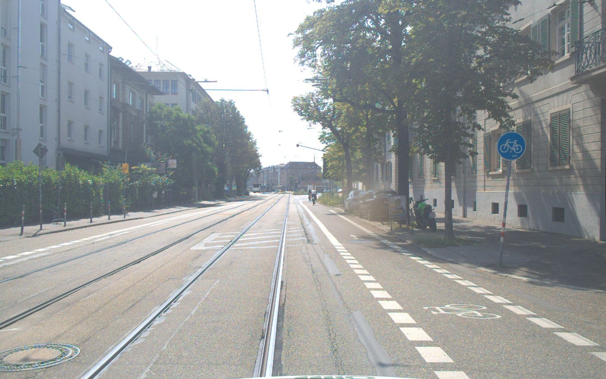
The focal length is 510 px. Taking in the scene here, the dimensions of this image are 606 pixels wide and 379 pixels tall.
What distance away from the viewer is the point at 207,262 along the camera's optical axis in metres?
10.9

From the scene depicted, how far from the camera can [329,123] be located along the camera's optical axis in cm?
3764

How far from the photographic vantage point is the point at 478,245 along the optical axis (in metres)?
14.2

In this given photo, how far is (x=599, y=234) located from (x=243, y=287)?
11.3 metres

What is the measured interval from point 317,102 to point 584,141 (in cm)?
2189

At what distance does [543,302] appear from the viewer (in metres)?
7.57

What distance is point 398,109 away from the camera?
21.4 meters

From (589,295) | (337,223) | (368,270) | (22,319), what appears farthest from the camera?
(337,223)

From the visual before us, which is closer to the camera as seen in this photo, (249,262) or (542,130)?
(249,262)

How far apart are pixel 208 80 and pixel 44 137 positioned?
473 inches

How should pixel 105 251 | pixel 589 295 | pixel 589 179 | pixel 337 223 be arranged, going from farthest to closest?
pixel 337 223 → pixel 589 179 → pixel 105 251 → pixel 589 295

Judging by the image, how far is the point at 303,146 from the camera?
2296 inches

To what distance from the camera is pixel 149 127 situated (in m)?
55.3

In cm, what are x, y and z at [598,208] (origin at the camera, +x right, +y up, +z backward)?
(830, -61, -1454)

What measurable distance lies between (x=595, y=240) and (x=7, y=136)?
31.2m

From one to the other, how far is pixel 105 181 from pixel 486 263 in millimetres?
26575

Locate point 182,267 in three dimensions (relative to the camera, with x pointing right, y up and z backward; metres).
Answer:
(-2.47, -1.53, -10.03)

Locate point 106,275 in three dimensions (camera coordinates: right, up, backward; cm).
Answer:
(-365, -154, -923)

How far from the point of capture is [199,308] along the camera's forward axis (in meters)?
6.70

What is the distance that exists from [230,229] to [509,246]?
10067 mm

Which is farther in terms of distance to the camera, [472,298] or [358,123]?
[358,123]

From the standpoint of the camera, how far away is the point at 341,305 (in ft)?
22.5

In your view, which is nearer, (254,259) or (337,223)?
(254,259)
